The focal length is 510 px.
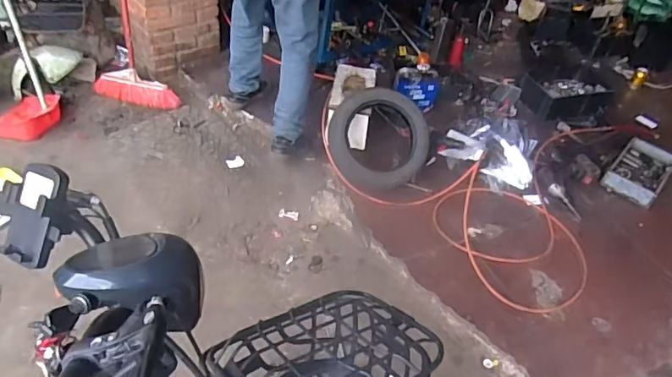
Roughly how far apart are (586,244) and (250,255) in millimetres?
1166

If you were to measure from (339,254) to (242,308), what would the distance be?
359 millimetres

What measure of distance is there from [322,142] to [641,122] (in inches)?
60.54

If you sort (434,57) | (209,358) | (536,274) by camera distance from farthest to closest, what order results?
(434,57), (536,274), (209,358)

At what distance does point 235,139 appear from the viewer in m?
2.09

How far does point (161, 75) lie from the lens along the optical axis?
228.7 cm

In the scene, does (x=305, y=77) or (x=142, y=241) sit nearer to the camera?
(x=142, y=241)

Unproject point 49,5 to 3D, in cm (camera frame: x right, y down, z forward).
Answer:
(-112.6, -72.0, 200.4)

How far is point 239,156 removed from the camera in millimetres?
2018

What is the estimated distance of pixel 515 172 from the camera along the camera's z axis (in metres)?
1.97

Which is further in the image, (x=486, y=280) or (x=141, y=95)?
(x=141, y=95)

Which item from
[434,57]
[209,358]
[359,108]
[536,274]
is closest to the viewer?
[209,358]

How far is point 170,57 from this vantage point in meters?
2.27

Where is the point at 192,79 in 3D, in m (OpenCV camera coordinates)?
(-0.645, -0.493, 2.294)

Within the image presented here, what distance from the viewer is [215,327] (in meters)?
1.54

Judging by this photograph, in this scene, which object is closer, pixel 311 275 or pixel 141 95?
pixel 311 275

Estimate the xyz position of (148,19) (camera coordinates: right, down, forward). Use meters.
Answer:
(-0.776, -0.702, 2.111)

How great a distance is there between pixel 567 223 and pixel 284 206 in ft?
3.38

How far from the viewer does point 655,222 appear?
1.95m

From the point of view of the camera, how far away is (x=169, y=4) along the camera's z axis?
2.11 m

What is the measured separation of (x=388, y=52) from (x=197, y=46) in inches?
35.70

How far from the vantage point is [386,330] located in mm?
856

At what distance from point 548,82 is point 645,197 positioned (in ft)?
2.55
